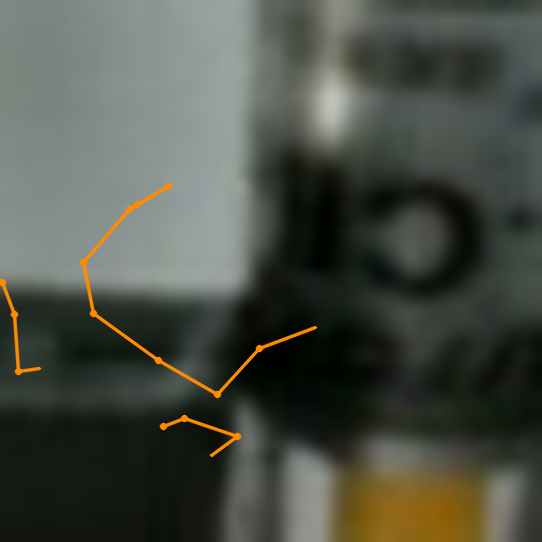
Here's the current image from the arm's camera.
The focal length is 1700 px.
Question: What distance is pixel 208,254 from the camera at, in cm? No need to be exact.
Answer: Approx. 15 cm

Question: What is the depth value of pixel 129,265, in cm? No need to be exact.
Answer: Approx. 15 cm

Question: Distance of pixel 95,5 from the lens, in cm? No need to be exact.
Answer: Approx. 14 cm

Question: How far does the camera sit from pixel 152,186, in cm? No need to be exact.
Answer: Approx. 15 cm

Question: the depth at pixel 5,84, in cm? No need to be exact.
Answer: Approx. 14 cm

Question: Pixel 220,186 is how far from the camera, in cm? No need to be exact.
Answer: Approx. 15 cm

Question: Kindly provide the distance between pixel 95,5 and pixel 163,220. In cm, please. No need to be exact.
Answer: Approx. 2 cm

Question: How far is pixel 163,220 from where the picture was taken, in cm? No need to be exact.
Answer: Approx. 15 cm

